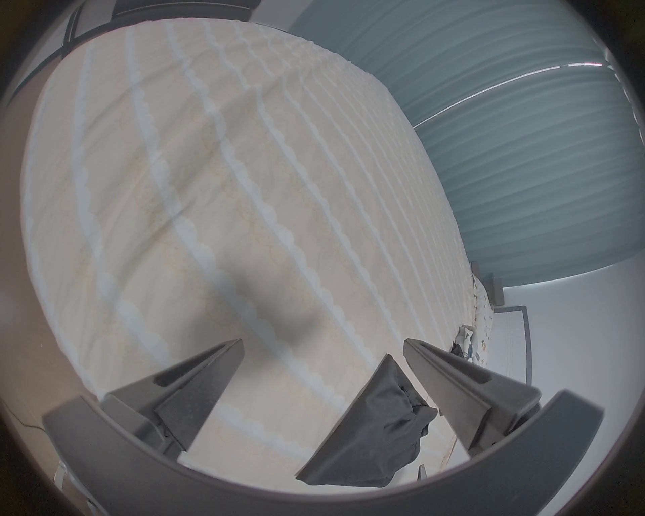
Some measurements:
| camera-nearest of the point at (265, 363) and the point at (421, 165) | The point at (265, 363). |
| range to the point at (386, 238) | 314 millimetres. |
| the point at (251, 349) to the point at (265, 363) straight line | 20 millimetres. |
| distance from camera to the point at (392, 236) | 329 millimetres. |
| front-most of the point at (251, 349), the point at (283, 255) | The point at (251, 349). |
| the point at (212, 225) depth estimate | 137 millimetres. |
